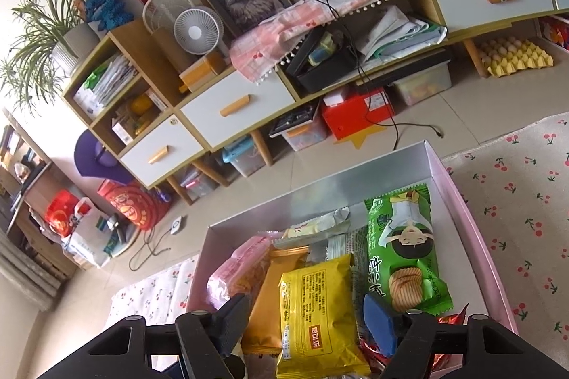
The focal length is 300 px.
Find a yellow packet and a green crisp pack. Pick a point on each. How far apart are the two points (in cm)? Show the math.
Yellow packet: at (318, 316), depth ≈ 18.1 cm
Green crisp pack: at (403, 265), depth ≈ 18.8 cm
Offset in the image plane ≈ 6.3 cm
Depth offset = 18.8 - 18.1 = 0.7 cm
Total distance = sqrt(offset in the image plane^2 + depth offset^2) = sqrt(6.3^2 + 0.7^2) = 6.3 cm
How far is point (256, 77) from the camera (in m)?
0.85
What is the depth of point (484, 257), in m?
0.17
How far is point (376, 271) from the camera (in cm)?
19.5
